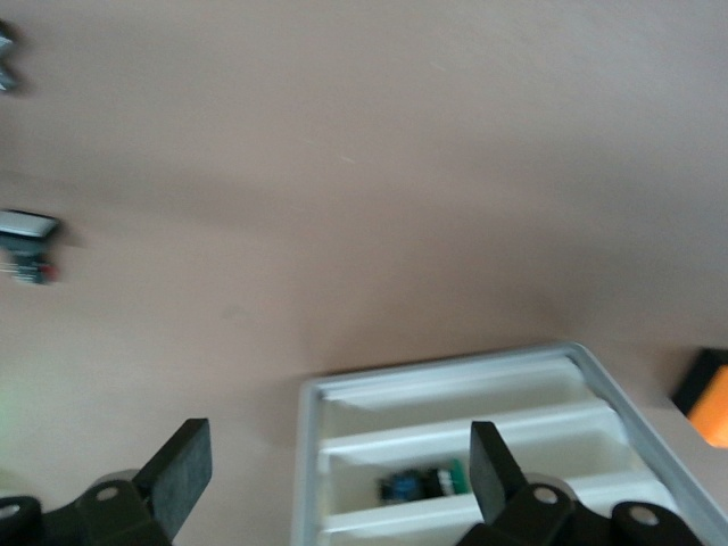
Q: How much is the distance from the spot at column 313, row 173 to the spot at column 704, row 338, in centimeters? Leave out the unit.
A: 43.4
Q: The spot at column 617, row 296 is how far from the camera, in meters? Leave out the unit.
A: 0.427
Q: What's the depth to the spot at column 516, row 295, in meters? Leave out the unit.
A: 0.423
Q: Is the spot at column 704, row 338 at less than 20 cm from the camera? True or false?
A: false
